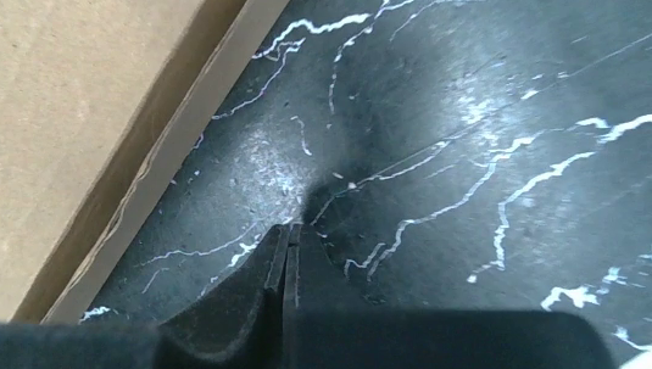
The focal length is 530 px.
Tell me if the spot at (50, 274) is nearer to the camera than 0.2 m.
yes
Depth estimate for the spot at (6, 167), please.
0.124 m
